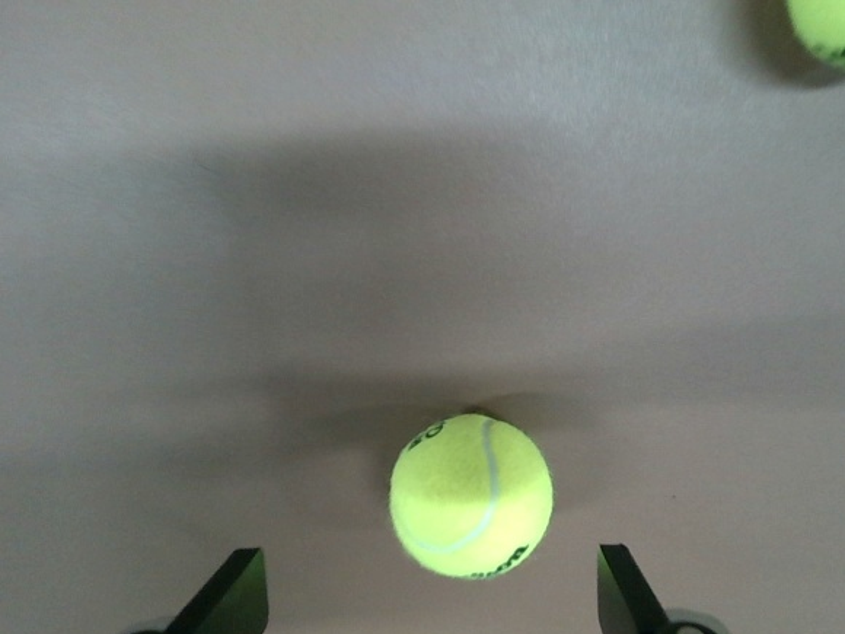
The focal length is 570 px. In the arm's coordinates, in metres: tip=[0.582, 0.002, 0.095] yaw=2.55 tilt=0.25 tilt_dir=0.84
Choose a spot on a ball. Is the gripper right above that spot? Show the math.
Ball: at (472, 496)
Spot straight below the gripper: (444, 462)
Offset right in the image ≈ 0.011 m
Offset up in the image ≈ -0.009 m
Image right, in the arm's axes = (cos(yaw), sin(yaw)) = (cos(2.55), sin(2.55)) = (-0.830, 0.558)
Image up, in the arm's axes = (-sin(yaw), cos(yaw)) = (-0.558, -0.830)
Move = offset right × image right + offset up × image up = 0.011 × (-0.830, 0.558) + (-0.009) × (-0.558, -0.830) = (-0.004, 0.014) m
Target = tip + move = (0.582, 0.002) + (-0.004, 0.014) = (0.578, 0.016) m
Distance to move = √((-0.004)² + 0.014²) = 0.015 m
Lined up (within 0.02 m)? 0.015 < 0.02, so yes
